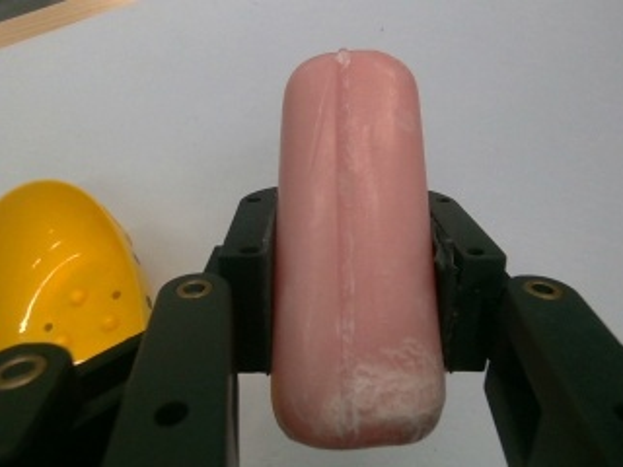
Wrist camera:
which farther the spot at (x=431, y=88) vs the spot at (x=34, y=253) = spot at (x=431, y=88)
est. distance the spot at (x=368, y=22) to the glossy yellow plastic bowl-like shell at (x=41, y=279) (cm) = 28.0
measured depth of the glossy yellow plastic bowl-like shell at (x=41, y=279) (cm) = 19.5
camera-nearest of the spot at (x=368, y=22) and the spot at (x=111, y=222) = spot at (x=111, y=222)
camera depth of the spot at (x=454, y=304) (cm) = 7.8
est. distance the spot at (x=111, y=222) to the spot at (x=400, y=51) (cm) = 23.5
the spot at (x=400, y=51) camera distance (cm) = 30.8
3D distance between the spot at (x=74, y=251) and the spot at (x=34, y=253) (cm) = 1.7
